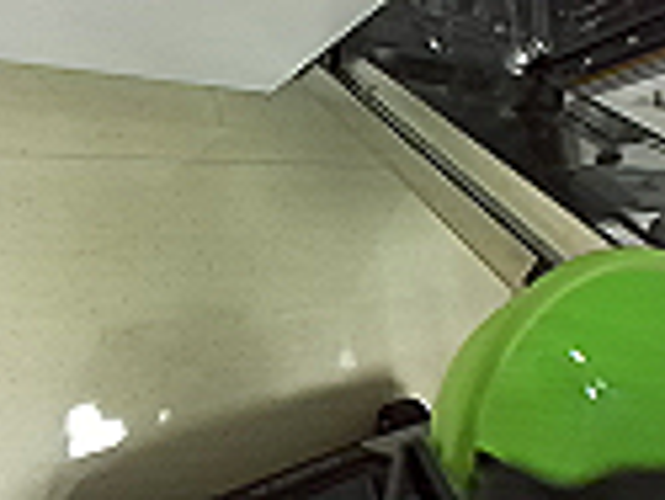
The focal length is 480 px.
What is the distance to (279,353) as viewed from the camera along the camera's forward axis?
892 millimetres

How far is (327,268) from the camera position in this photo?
963mm

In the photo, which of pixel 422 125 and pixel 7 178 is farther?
pixel 7 178

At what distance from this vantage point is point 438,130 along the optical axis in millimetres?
539

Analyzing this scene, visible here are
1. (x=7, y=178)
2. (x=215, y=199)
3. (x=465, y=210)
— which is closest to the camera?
(x=465, y=210)

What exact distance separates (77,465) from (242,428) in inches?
9.82

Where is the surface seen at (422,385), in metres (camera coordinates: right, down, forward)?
(0.203, 0.304, 1.073)

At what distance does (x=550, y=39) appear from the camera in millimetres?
986

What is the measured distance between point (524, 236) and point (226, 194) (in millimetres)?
578

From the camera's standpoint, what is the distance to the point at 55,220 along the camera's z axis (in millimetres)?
734

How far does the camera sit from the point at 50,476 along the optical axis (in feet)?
2.29

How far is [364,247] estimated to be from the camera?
3.331ft

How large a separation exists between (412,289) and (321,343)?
0.26m

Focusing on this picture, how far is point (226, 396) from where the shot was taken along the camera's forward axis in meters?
0.83

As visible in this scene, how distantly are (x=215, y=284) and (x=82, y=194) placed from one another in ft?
0.81

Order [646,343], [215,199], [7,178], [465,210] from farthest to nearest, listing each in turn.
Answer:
[215,199] → [7,178] → [465,210] → [646,343]

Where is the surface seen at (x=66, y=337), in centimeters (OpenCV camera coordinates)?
(-39.0, 12.9, 72.5)

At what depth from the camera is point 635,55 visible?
2.803ft

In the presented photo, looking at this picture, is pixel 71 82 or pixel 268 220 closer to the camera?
pixel 71 82

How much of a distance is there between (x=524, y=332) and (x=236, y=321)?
0.75m

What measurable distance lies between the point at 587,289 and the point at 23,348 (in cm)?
76.1

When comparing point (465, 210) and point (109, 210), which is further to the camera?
point (109, 210)

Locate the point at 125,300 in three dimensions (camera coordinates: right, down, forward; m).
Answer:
(-0.325, 0.079, 0.770)
